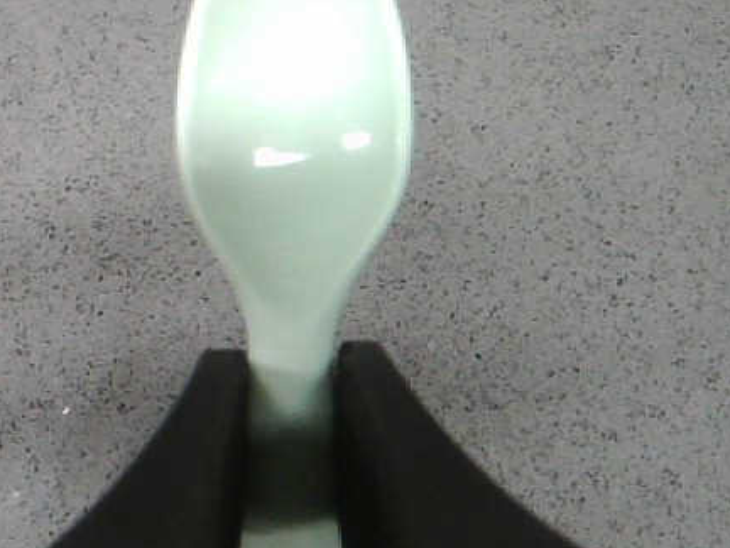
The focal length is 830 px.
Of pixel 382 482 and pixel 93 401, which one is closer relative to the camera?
pixel 382 482

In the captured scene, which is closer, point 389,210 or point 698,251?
point 389,210

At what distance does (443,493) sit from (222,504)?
0.83 inches

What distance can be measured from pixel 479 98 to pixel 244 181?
0.956 ft

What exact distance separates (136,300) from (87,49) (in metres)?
0.120

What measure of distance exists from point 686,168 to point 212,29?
0.331m

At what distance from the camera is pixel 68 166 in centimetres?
35.5

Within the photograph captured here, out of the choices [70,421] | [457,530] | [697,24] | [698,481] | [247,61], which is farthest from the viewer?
[697,24]

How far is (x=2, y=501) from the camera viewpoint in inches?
12.77

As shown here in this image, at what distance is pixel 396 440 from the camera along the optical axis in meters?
0.093

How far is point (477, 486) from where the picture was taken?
3.39 inches

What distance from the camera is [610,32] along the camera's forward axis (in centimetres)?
40.8

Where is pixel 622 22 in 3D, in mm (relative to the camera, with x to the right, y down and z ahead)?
(124, -122, 411)

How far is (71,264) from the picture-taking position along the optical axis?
0.347 m

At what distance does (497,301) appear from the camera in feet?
1.220

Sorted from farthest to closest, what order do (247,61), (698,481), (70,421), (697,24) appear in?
(697,24) → (698,481) → (70,421) → (247,61)

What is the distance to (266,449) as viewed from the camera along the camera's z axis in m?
0.112

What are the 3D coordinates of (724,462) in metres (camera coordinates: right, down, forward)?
(0.146, 0.076, 0.371)

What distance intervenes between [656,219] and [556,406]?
98 millimetres

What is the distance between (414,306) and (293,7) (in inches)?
10.24

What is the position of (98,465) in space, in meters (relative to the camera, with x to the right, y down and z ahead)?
(-0.105, 0.076, 0.333)

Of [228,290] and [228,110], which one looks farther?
[228,290]

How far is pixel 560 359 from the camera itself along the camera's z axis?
14.58 inches
